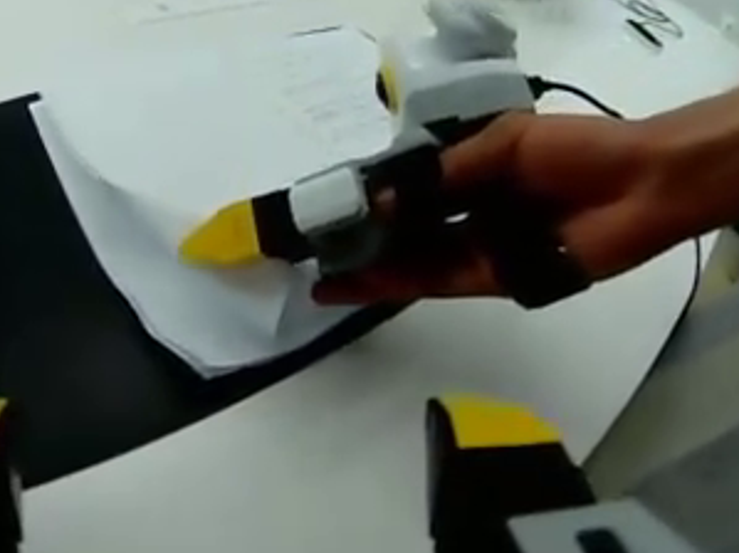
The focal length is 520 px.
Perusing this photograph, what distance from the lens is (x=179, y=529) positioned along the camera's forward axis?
206 millimetres

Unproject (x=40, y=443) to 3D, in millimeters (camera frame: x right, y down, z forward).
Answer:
(-148, 89, 206)

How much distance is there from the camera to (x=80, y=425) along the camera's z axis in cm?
21.9

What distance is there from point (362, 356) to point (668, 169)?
185 mm

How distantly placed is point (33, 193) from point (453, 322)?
289 mm

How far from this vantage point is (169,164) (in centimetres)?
34.1

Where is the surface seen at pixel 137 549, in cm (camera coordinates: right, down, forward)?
(-9.1, 12.7, 19.4)

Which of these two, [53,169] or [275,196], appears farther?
[53,169]

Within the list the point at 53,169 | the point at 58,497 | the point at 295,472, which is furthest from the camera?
the point at 53,169

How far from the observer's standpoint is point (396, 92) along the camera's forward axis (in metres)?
0.247

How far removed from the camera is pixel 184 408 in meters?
0.243

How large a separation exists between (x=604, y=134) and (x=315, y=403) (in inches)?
7.36

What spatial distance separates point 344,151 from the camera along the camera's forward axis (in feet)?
1.281

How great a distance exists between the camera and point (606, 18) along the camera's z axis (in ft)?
3.080

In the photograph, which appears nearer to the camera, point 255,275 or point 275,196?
point 275,196

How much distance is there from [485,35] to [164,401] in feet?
0.778

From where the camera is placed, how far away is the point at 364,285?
0.254 metres
